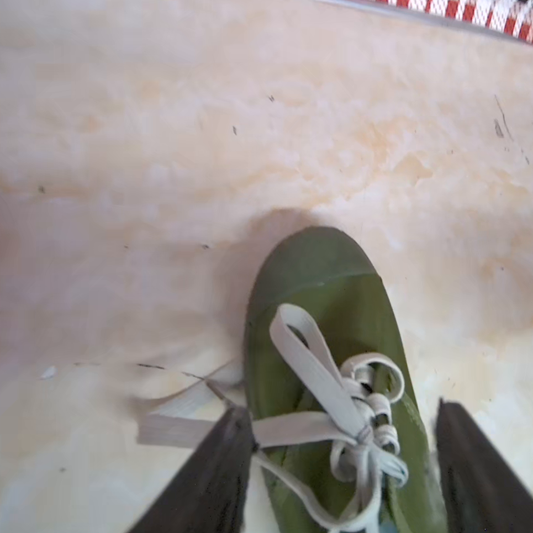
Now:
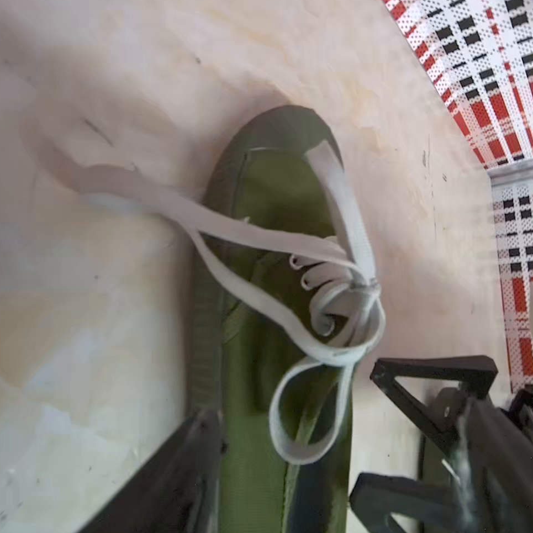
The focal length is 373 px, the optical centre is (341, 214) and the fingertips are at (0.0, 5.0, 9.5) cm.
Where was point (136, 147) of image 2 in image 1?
[181, 356]
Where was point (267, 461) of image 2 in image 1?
out of view
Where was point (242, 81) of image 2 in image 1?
[248, 231]
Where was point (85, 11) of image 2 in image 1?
[111, 285]
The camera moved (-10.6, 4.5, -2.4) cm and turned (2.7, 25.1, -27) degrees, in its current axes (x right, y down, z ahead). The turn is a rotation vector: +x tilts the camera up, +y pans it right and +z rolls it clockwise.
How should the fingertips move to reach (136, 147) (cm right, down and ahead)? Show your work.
Match in image 1: (181, 356)
Lens distortion: small
Without the rotation = (181, 356) rotated by (-2.7, -25.1, 27) degrees = (-166, 264)
Shift in x = -166 - 136 = -302 px
Pixels from centre = -166 - 341 = -507 px
Depth = (focal length * move right - pixels from centre * move ahead) / shift = (373 * (-10.6) - (-507) * (-2.4)) / (-302) = (-3953.8 - 1216.8) / (-302) = -5170.6 / (-302) = 17.1 cm
Right of the camera ≈ -9.4 cm
Down from the camera ≈ -2.9 cm
From the fingertips = (right, down, depth) - fingertips = (-9.4, -2.9, 17.1) - (0.0, 5.0, 9.5) = (-9.4, -7.9, 7.6) cm
Between the fingers? no
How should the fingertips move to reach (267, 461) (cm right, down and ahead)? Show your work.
Match in image 1: out of view, so can't triangulate
Depth ≈ 15.6 cm
Right of the camera ≈ -3.1 cm
Down from the camera ≈ 9.7 cm
From the fingertips = (right, down, depth) - fingertips = (-3.1, 9.7, 15.6) - (0.0, 5.0, 9.5) = (-3.1, 4.7, 6.1) cm
Between the fingers? no
